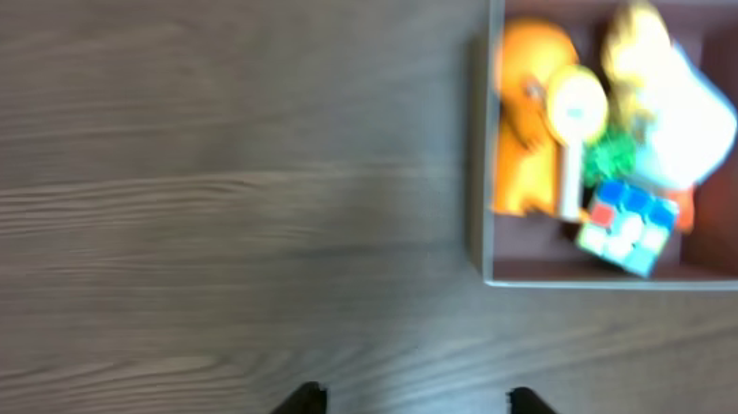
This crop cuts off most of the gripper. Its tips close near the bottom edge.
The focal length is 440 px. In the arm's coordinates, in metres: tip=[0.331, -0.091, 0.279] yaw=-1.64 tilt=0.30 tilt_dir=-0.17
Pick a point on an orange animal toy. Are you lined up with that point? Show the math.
Orange animal toy: pixel (534, 48)
Spot straight below the gripper: (408, 232)
Error right in the image ≈ 0.087 m
Error up in the image ≈ 0.136 m
Image right, in the arm's axes = (cos(yaw), sin(yaw)) = (cos(-1.64), sin(-1.64)) = (-0.069, -0.998)
Image up, in the arm's axes = (-sin(yaw), cos(yaw)) = (0.998, -0.069)
Move = error right * image right + error up * image up = 0.087 * (-0.069, -0.998) + 0.136 * (0.998, -0.069) = (0.130, -0.096) m
Goal = tip + move = (0.331, -0.091) + (0.130, -0.096) = (0.461, -0.187) m
Length of the move = sqrt(0.130^2 + (-0.096)^2) = 0.162 m
Lined up (within 0.02 m)? 0.162 >= 0.02, so no
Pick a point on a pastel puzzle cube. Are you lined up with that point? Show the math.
Pastel puzzle cube: pixel (625, 233)
Spot straight below the gripper: (408, 232)
Error right in the image ≈ 0.159 m
Error up in the image ≈ 0.008 m
Image right, in the arm's axes = (cos(yaw), sin(yaw)) = (cos(-1.64), sin(-1.64)) = (-0.069, -0.998)
Image up, in the arm's axes = (-sin(yaw), cos(yaw)) = (0.998, -0.069)
Move = error right * image right + error up * image up = 0.159 * (-0.069, -0.998) + 0.008 * (0.998, -0.069) = (-0.003, -0.159) m
Goal = tip + move = (0.331, -0.091) + (-0.003, -0.159) = (0.328, -0.250) m
Length of the move = sqrt((-0.003)^2 + (-0.159)^2) = 0.159 m
Lined up (within 0.02 m)? 0.159 >= 0.02, so no
